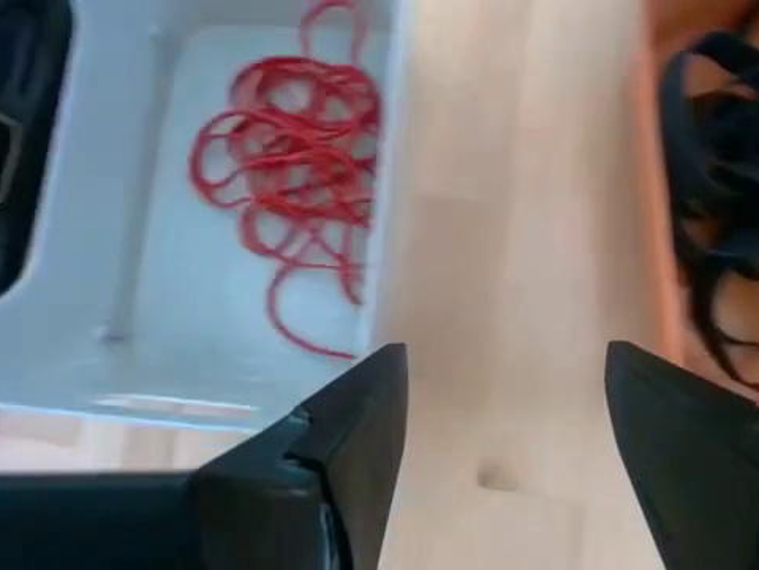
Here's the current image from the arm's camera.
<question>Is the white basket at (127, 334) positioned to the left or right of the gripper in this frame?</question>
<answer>left</answer>
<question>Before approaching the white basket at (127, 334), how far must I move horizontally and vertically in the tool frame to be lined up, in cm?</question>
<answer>16.0 cm left; 5.0 cm down</answer>
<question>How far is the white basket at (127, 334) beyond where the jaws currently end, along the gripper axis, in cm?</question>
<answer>11.7 cm</answer>
